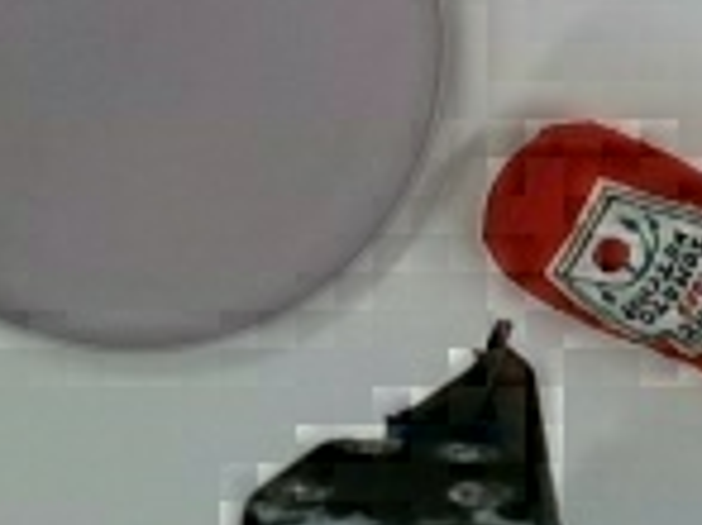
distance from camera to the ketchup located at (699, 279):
53.4 centimetres.
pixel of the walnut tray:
Walnut tray not found.
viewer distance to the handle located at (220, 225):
No handle visible.
